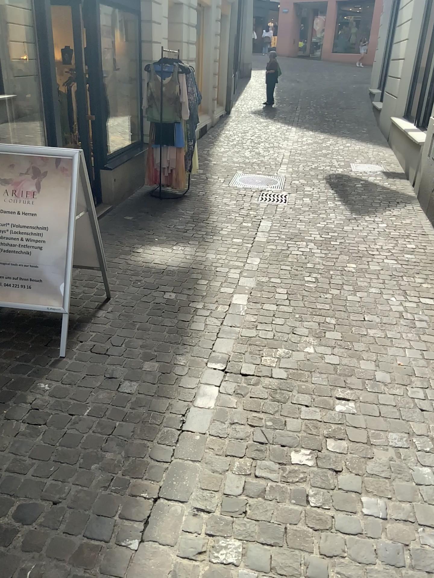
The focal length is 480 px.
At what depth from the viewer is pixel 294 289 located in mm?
3770

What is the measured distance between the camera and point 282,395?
2502mm

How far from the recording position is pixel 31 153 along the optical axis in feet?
8.69

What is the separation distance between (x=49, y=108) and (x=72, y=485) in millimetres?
3353

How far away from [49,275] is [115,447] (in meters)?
1.10

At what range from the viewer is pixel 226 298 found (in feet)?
11.7

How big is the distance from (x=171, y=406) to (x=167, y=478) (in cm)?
47

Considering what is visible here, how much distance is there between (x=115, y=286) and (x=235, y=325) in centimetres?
103

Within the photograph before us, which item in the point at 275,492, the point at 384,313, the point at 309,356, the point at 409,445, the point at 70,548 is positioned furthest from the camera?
the point at 384,313

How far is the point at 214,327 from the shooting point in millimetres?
3156

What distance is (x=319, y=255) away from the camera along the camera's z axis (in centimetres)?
448

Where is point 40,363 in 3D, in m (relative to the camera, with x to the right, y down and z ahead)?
(-0.97, 0.45, 2.66)

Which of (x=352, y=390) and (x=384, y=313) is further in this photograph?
(x=384, y=313)

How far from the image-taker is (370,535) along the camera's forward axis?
1.75 m

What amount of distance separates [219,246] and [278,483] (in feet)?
9.51

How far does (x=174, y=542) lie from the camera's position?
1693 millimetres

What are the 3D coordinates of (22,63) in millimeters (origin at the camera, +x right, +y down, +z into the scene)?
(-1552, -1762, 3850)

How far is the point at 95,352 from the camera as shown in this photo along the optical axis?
2805 mm

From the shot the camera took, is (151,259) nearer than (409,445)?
No

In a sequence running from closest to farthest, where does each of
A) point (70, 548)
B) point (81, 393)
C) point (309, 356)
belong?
point (70, 548)
point (81, 393)
point (309, 356)

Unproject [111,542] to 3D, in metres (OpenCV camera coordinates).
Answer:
(-0.37, 0.91, 1.68)

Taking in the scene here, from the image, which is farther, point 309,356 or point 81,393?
point 309,356

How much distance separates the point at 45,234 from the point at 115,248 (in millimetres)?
1697
